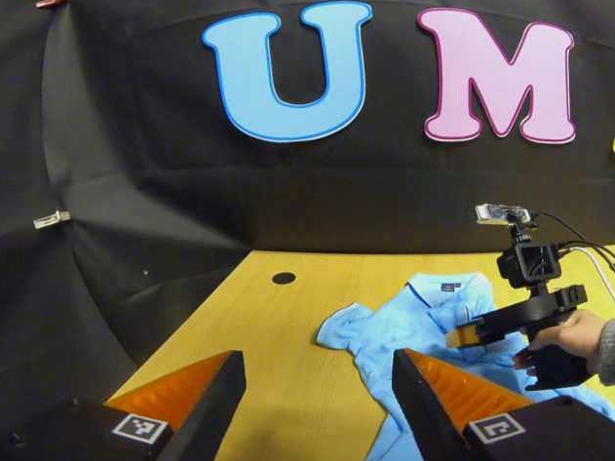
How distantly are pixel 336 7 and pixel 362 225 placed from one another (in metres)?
0.539

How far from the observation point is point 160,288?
29.99 inches

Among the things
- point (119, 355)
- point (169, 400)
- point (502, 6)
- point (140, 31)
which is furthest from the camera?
point (119, 355)

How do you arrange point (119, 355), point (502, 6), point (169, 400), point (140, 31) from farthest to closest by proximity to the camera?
point (119, 355), point (140, 31), point (502, 6), point (169, 400)

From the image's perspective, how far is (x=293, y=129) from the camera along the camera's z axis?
1.895 ft

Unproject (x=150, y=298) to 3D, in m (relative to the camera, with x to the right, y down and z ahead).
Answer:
(-0.419, 0.212, 0.743)

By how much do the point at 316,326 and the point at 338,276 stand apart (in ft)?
0.631

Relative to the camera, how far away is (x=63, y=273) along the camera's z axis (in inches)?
21.53

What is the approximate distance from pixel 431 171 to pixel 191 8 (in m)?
0.661

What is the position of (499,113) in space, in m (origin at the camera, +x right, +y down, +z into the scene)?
(0.373, -0.253, 0.482)

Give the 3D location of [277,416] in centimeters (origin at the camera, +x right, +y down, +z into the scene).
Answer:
(-4.0, 26.7, 32.7)

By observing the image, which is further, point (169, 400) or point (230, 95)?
point (230, 95)

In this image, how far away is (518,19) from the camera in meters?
0.368

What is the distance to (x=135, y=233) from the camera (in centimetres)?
68.7

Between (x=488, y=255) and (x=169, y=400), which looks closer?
(x=169, y=400)

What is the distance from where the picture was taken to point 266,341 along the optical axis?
0.482m

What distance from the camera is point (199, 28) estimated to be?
0.497 metres

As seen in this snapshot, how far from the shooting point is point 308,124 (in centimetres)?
56.9

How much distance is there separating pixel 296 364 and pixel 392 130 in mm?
495

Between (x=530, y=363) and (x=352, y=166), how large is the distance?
0.507 metres

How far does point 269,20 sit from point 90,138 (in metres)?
0.511

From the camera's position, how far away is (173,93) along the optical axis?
1.872 ft

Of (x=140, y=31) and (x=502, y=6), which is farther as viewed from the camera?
(x=140, y=31)
